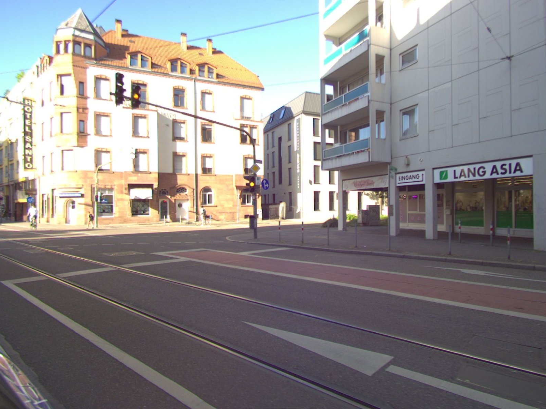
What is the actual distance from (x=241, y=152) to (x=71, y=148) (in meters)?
16.9

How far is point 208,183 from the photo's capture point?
3864 cm

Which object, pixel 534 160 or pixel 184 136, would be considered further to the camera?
pixel 184 136

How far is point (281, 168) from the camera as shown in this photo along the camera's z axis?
1931 inches

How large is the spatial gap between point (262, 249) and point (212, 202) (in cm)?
2617

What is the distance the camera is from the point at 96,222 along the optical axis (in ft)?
103

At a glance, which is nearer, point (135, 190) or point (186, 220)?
point (135, 190)

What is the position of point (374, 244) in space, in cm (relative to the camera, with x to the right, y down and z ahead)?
(428, 163, 1419)

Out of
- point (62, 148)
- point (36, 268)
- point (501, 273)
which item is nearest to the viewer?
point (501, 273)

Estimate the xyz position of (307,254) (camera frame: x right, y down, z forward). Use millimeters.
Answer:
(1252, 1752, 12350)

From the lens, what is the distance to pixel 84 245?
1514cm

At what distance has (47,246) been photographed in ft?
47.9

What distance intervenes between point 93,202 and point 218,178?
42.3 feet

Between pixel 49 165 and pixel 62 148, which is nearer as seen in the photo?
pixel 62 148

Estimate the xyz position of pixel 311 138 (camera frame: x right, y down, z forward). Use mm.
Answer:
(4987, -8320, 44019)

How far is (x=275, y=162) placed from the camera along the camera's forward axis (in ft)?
168

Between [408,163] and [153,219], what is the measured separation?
2786 centimetres

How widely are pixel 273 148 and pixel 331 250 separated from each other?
40.7 m

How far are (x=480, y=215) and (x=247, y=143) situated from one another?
103ft

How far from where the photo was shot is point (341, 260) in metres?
10.7

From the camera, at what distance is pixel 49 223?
36.6 metres

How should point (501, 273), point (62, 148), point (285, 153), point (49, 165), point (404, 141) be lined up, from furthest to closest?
1. point (285, 153)
2. point (49, 165)
3. point (62, 148)
4. point (404, 141)
5. point (501, 273)

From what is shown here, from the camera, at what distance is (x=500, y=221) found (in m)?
16.6
